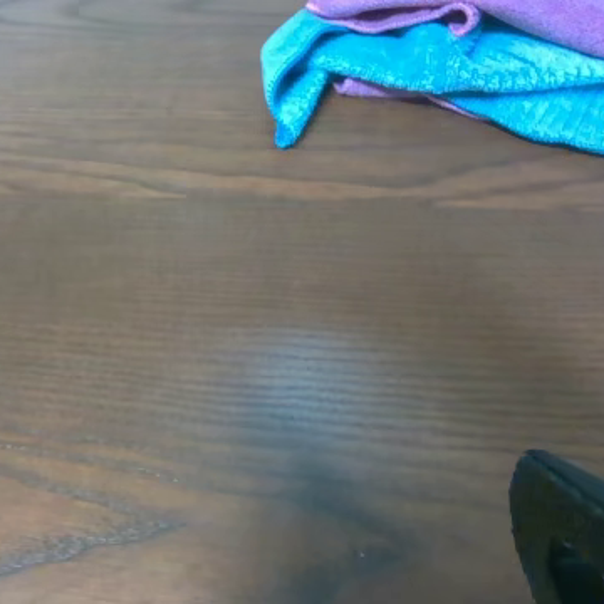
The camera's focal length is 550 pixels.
finger-to-blue cloth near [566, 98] gap (centimeters) = 33.7
